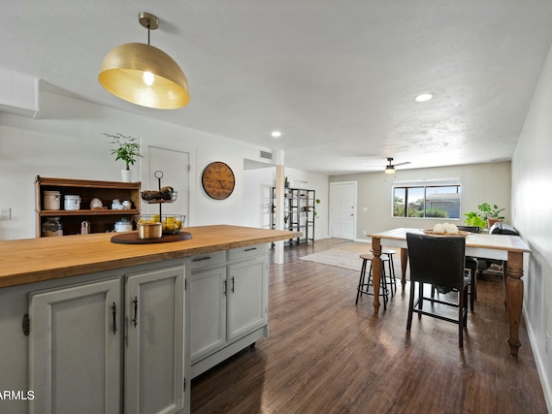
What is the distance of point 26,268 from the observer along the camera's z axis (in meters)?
0.88

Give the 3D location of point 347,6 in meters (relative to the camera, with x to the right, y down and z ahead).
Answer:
(0.41, -1.14, 1.45)

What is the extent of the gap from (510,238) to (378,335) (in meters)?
2.07

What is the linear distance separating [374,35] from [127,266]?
1977 millimetres

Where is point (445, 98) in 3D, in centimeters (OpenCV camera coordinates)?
(174, -111, 262)

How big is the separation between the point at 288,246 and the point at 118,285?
6203mm

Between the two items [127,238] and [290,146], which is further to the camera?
[290,146]

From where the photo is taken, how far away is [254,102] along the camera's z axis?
2.81m

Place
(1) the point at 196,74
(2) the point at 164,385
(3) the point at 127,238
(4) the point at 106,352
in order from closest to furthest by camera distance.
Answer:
(4) the point at 106,352
(2) the point at 164,385
(3) the point at 127,238
(1) the point at 196,74

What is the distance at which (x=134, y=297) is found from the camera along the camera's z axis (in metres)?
1.14

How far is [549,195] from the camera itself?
71.9 inches

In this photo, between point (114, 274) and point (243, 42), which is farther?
point (243, 42)

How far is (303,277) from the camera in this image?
13.7 ft

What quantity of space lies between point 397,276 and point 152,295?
4.14 metres

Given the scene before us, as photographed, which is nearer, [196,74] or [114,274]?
[114,274]

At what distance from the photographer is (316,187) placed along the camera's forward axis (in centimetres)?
881

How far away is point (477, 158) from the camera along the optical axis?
19.0ft

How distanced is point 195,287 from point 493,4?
2.40 meters

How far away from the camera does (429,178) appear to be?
7269mm

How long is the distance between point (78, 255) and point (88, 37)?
1570 mm

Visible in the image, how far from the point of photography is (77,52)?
192 centimetres

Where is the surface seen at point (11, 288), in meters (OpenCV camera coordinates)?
(-0.89, 0.27, 0.86)

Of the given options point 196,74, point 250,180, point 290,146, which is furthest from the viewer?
point 250,180
